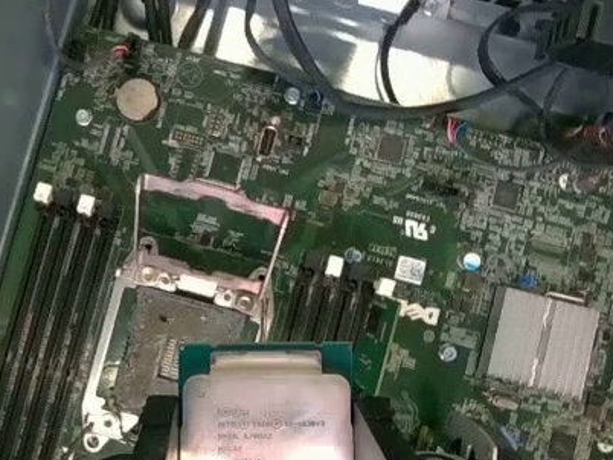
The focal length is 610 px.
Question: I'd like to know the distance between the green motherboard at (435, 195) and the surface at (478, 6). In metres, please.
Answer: 0.100 metres

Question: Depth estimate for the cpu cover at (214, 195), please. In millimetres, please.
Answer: 284 millimetres

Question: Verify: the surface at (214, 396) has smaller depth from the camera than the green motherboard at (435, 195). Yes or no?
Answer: yes

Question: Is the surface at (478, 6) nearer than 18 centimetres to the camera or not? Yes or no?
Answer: no

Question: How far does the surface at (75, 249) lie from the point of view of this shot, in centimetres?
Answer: 27.2 centimetres

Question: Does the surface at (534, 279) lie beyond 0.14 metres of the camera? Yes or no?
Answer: yes

